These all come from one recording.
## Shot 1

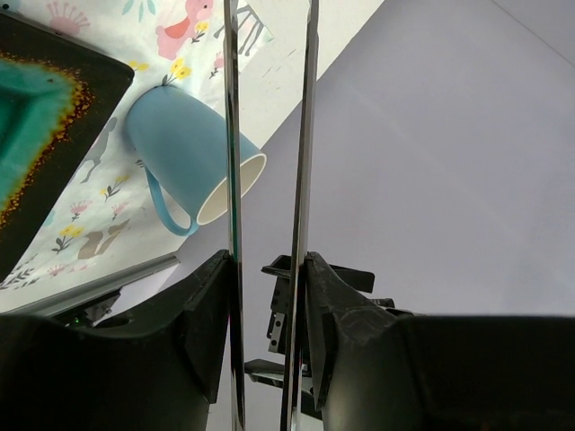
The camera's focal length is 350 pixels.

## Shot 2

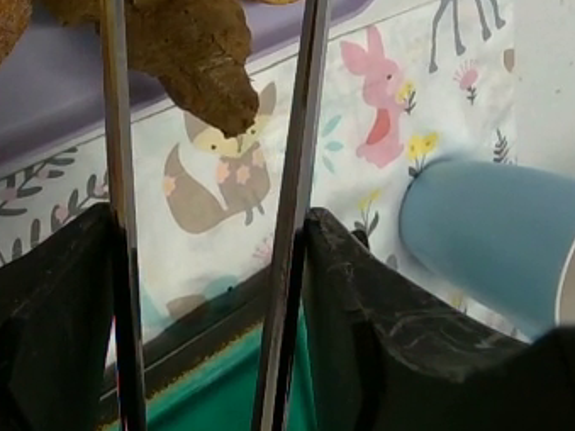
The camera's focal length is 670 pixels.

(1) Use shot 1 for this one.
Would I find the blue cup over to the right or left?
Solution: left
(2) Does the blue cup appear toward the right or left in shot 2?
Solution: right
